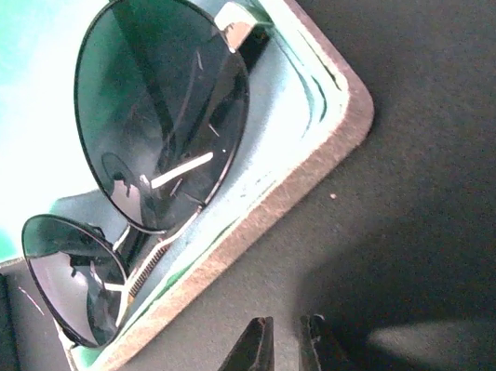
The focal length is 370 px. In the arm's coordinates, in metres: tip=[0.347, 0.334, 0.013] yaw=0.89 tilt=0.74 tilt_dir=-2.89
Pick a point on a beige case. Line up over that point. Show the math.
Beige case: pixel (342, 128)
Going straight down, the gripper lands at: (299, 329)
Gap right in the image ≈ 0.020 m
Gap up in the image ≈ 0.051 m
Image right, in the arm's axes = (cos(yaw), sin(yaw)) = (cos(0.89), sin(0.89)) = (0.629, 0.777)
Image up, in the arm's axes = (-sin(yaw), cos(yaw)) = (-0.777, 0.629)
Move = gap right × image right + gap up × image up = 0.020 × (0.629, 0.777) + 0.051 × (-0.777, 0.629) = (-0.027, 0.048) m
Goal = tip + move = (0.347, 0.334) + (-0.027, 0.048) = (0.320, 0.382) m
Length of the move = √((-0.027)² + 0.048²) = 0.055 m
Lined up to begin with (within 0.02 m)? 0.055 ≥ 0.02, so no
